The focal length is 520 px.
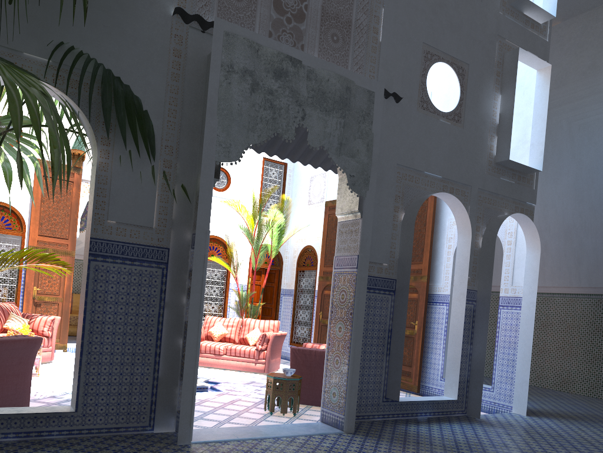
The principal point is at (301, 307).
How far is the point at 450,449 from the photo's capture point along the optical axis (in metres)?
3.32

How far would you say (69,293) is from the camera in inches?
275

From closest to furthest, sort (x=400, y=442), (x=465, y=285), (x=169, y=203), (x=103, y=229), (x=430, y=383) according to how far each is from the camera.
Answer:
1. (x=103, y=229)
2. (x=169, y=203)
3. (x=400, y=442)
4. (x=465, y=285)
5. (x=430, y=383)

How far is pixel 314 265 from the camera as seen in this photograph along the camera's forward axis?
8188mm

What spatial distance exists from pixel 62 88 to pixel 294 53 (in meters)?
1.35

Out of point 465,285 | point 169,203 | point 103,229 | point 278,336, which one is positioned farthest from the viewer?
point 278,336

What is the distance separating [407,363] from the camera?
6.12m

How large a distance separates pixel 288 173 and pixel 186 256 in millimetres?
5977

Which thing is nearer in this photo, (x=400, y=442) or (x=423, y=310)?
(x=400, y=442)

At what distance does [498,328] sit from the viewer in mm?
5192

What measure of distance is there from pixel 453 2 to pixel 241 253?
16.4 feet

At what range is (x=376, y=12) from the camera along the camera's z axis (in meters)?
3.82

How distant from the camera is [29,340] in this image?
3487 mm

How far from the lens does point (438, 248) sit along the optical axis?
5.96 m

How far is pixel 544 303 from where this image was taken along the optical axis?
725cm

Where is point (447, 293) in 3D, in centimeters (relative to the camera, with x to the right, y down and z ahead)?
(164, -16, 579)

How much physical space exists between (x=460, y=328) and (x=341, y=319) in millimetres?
1261

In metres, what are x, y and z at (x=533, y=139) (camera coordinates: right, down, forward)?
(2.17, -1.58, 4.84)

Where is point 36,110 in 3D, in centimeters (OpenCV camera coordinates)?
(-117, -87, 228)

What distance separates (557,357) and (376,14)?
205 inches

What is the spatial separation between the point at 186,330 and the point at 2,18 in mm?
1848

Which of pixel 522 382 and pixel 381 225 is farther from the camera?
pixel 522 382

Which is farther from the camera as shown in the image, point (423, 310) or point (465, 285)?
point (423, 310)
